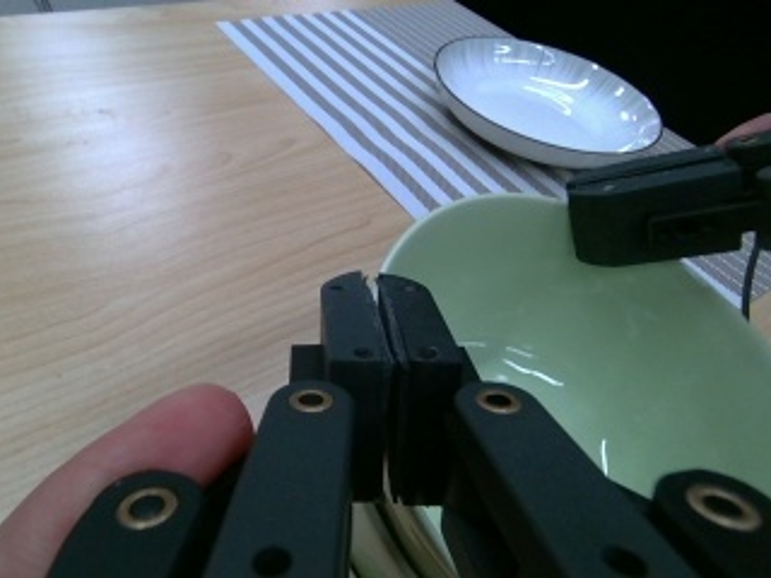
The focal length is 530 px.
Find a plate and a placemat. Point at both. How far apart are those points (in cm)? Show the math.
Plate: at (536, 99), depth: about 45.2 cm
Placemat: at (345, 59), depth: about 46.4 cm
Gap in the image plane: about 17.0 cm
Depth gap = 46.4 - 45.2 = 1.2 cm
Straight-line distance = sqrt(gap in the image plane^2 + depth gap^2) = sqrt(17.0^2 + 1.2^2) = 17.0 cm
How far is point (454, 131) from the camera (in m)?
0.404
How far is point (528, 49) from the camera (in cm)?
46.9
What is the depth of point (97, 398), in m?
0.217
